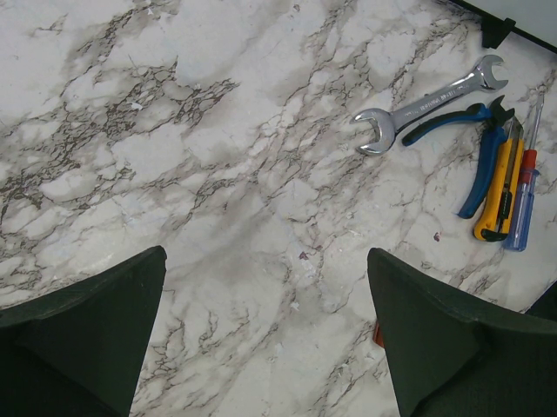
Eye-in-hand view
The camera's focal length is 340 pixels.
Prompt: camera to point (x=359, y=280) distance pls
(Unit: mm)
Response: 332 millimeters.

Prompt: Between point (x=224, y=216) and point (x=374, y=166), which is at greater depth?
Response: Point (x=374, y=166).

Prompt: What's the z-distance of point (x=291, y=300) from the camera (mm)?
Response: 312 millimeters.

